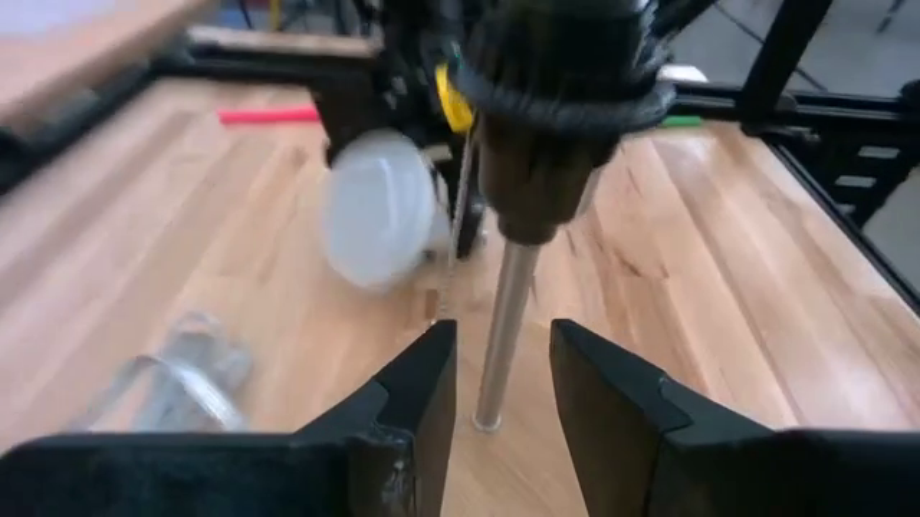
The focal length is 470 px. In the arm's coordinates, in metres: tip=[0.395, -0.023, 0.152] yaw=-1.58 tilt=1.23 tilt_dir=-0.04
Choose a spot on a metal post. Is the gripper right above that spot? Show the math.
Metal post: at (519, 259)
Going straight down, the gripper lands: below the image
Error right in the image: about 0.013 m
Error up in the image: about 0.061 m
Image right, in the arm's axes = (cos(yaw), sin(yaw)) = (cos(-1.58), sin(-1.58)) = (-0.009, -1.000)
Image up, in the arm's axes = (-sin(yaw), cos(yaw)) = (1.000, -0.009)
Move = error right * image right + error up * image up = 0.013 * (-0.009, -1.000) + 0.061 * (1.000, -0.009) = (0.061, -0.014) m
New position = tip + move = (0.395, -0.023) + (0.061, -0.014) = (0.456, -0.037) m
Distance to move = sqrt(0.061^2 + (-0.014)^2) = 0.063 m
Lined up (within 0.02 m)? 0.063 >= 0.02, so no
